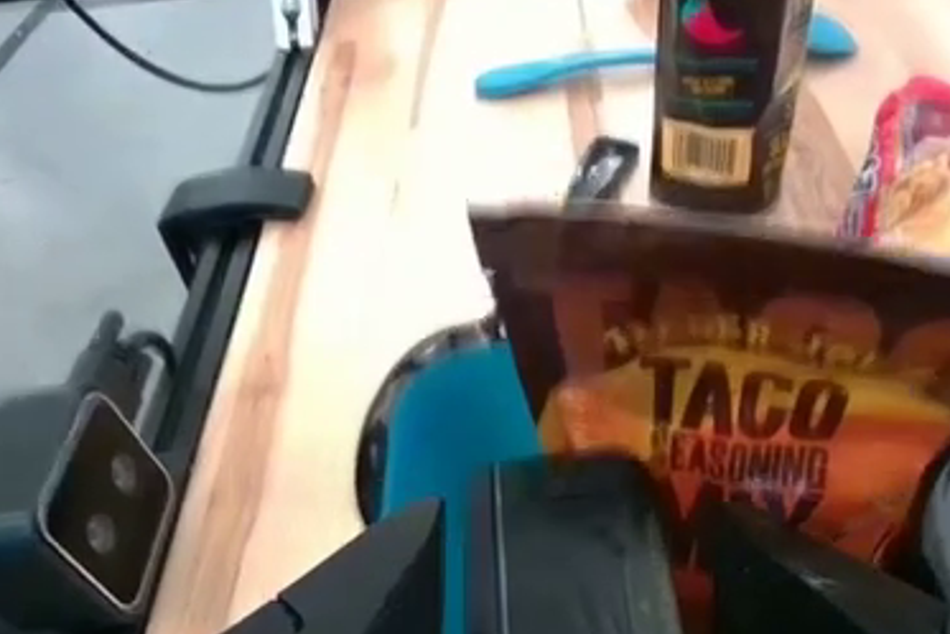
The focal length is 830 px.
Claim one: the light-blue utensil located at (520,80) sits left of the brown taco seasoning packet located at (780,362). Claim two: the light-blue utensil located at (520,80) sits right of the brown taco seasoning packet located at (780,362). Which claim is false, the second claim or the first claim?
the second claim
Judging sizes from this photo as if everything were the same distance away, would you overestimate or underestimate the size of the brown taco seasoning packet located at (780,362) relative to the light-blue utensil located at (520,80)?
overestimate
After a top-bottom mirror of this image, would the brown taco seasoning packet located at (780,362) sit in the right or left half?
right
